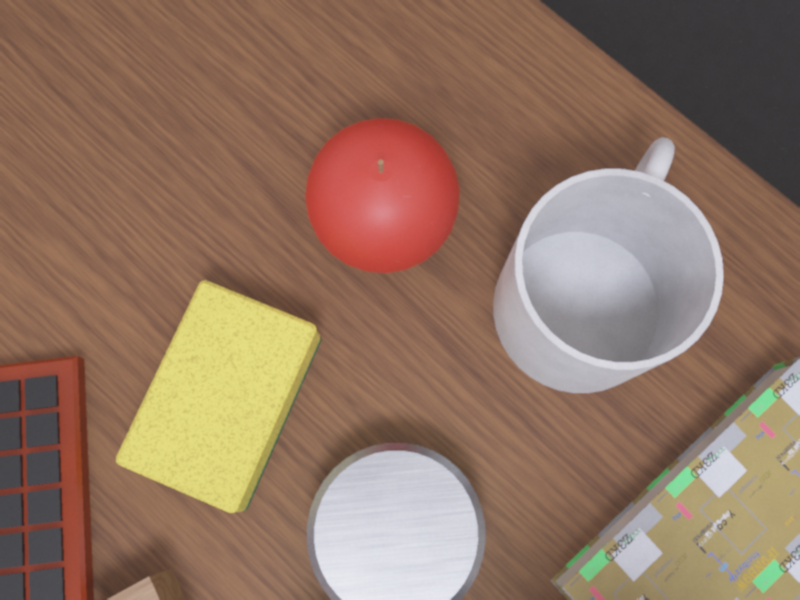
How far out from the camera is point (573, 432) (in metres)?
0.439

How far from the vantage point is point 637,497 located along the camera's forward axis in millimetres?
430

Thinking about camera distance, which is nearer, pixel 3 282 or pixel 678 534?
pixel 678 534

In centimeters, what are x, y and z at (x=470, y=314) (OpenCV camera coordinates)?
(3.8, 0.8, 45.3)

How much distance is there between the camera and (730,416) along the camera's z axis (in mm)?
433

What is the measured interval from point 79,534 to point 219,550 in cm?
6.9

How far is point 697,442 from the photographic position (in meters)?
0.437

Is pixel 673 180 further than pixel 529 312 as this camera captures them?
Yes

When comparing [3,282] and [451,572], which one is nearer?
[451,572]

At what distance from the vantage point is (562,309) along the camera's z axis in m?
0.449

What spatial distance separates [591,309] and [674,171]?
0.313 ft

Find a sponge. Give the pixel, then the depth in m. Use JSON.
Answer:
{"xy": [220, 398], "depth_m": 0.410}

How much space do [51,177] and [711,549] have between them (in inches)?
15.63

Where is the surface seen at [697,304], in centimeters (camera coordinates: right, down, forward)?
(13.6, 0.2, 38.4)

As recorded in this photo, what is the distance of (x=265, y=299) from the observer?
455 mm

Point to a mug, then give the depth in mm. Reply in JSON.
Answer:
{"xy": [608, 278], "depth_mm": 453}

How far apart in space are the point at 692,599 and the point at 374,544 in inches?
5.91

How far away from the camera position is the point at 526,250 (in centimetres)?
45.6

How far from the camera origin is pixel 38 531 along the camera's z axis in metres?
0.411
